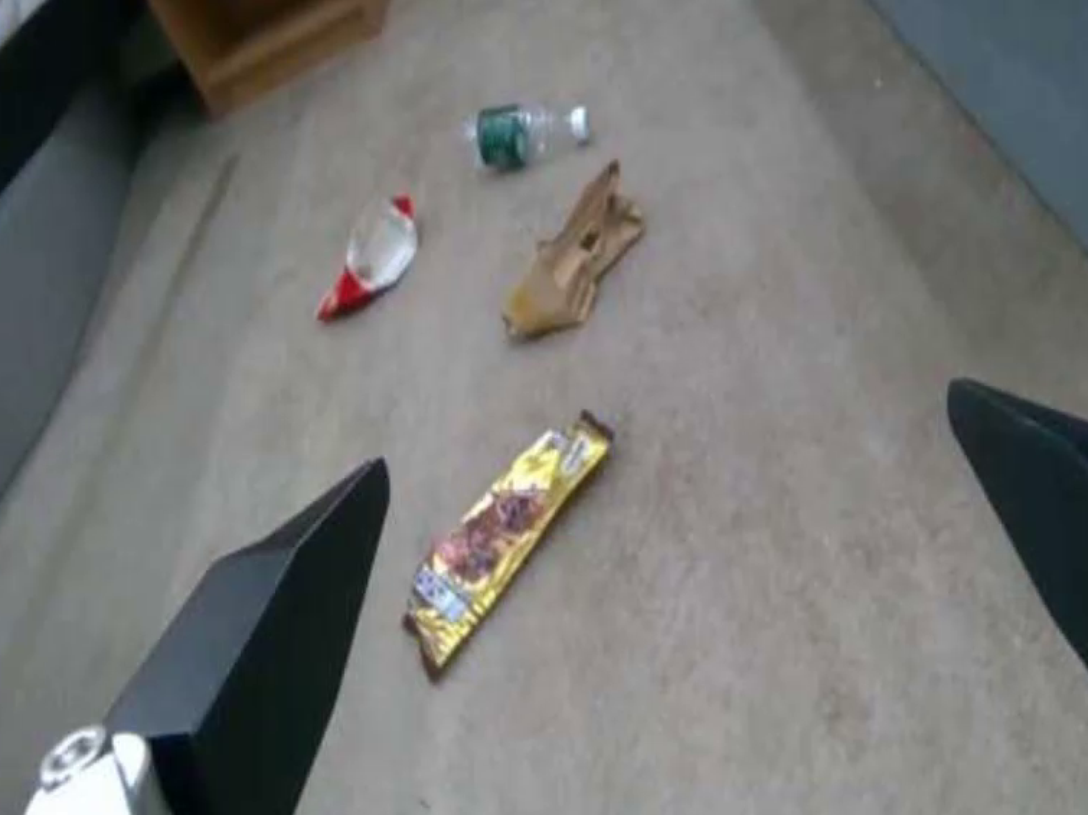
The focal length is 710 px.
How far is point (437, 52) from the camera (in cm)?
130.8
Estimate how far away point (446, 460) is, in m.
0.674
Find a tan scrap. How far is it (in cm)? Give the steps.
Location: (575, 258)
Edges: (549, 239), (603, 274)
Size in the image = √((603 − 549)² + (274 − 239)²) = 64 px
True size ≈ 6.3 cm
Distance from the camera = focal length × true size / size in the image = 710 × 6.3 / 64 = 69.9 cm
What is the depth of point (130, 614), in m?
0.698
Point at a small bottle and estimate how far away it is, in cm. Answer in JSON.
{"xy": [528, 131], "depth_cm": 92.6}
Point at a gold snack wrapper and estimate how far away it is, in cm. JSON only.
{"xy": [506, 537], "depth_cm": 58.1}
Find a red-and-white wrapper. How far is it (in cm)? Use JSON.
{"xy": [368, 258], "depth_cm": 87.6}
